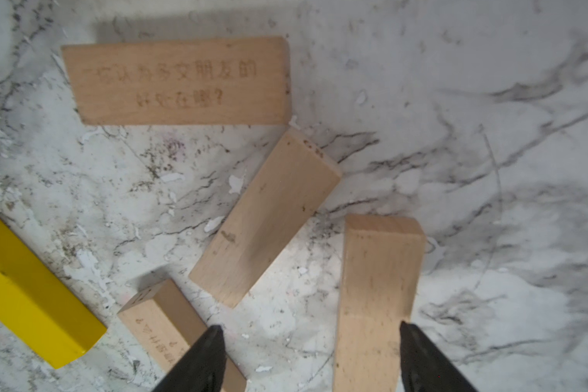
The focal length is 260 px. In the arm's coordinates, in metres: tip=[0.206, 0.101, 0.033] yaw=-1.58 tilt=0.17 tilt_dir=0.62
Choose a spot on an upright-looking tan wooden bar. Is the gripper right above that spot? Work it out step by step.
Upright-looking tan wooden bar: at (377, 305)
Going straight down, the gripper lands at: (313, 285)
Offset right in the image ~ 0.028 m
Offset up in the image ~ 0.003 m
Image right, in the arm's axes = (cos(yaw), sin(yaw)) = (cos(-1.58), sin(-1.58)) = (-0.009, -1.000)
Image up, in the arm's axes = (-sin(yaw), cos(yaw)) = (1.000, -0.009)
Move = offset right * image right + offset up * image up = 0.028 * (-0.009, -1.000) + 0.003 * (1.000, -0.009) = (0.003, -0.028) m
Target = tip + move = (0.206, 0.101) + (0.003, -0.028) = (0.209, 0.073) m
Length of the move = sqrt(0.003**2 + (-0.028)**2) = 0.028 m
Lined up (within 0.02 m)? 0.028 >= 0.02, so no
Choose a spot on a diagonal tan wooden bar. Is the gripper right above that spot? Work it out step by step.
Diagonal tan wooden bar: at (265, 221)
Going straight down, the gripper lands at: (313, 285)
Offset right in the image ~ -0.017 m
Offset up in the image ~ 0.037 m
Image right, in the arm's axes = (cos(yaw), sin(yaw)) = (cos(-1.58), sin(-1.58)) = (-0.009, -1.000)
Image up, in the arm's axes = (-sin(yaw), cos(yaw)) = (1.000, -0.009)
Move = offset right * image right + offset up * image up = -0.017 * (-0.009, -1.000) + 0.037 * (1.000, -0.009) = (0.037, 0.017) m
Target = tip + move = (0.206, 0.101) + (0.037, 0.017) = (0.243, 0.118) m
Length of the move = sqrt(0.037**2 + 0.017**2) = 0.041 m
Lined up (within 0.02 m)? 0.041 >= 0.02, so no
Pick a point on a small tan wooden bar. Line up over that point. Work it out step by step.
Small tan wooden bar: at (177, 338)
Going straight down, the gripper lands at: (313, 285)
Offset right in the image ~ -0.065 m
Offset up in the image ~ -0.025 m
Image right, in the arm's axes = (cos(yaw), sin(yaw)) = (cos(-1.58), sin(-1.58)) = (-0.009, -1.000)
Image up, in the arm's axes = (-sin(yaw), cos(yaw)) = (1.000, -0.009)
Move = offset right * image right + offset up * image up = -0.065 * (-0.009, -1.000) + (-0.025) * (1.000, -0.009) = (-0.024, 0.065) m
Target = tip + move = (0.206, 0.101) + (-0.024, 0.065) = (0.182, 0.166) m
Length of the move = sqrt((-0.024)**2 + 0.065**2) = 0.069 m
Lined up to begin with (within 0.02 m)? 0.069 >= 0.02, so no
